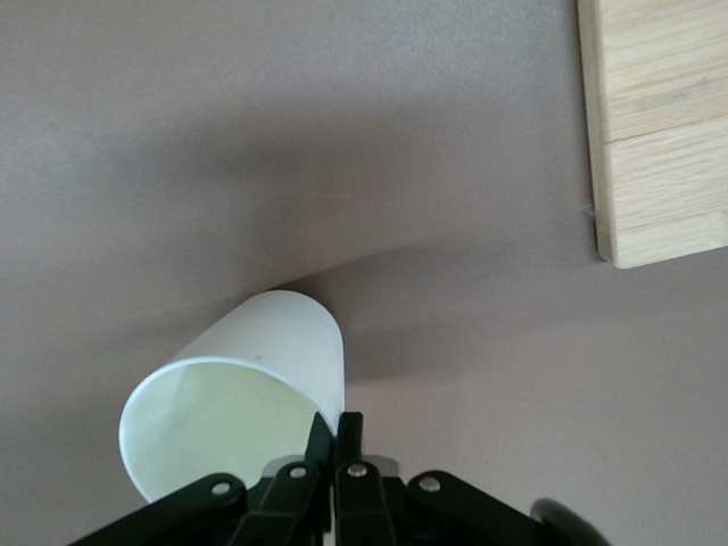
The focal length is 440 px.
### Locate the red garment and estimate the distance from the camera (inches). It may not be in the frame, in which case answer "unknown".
unknown

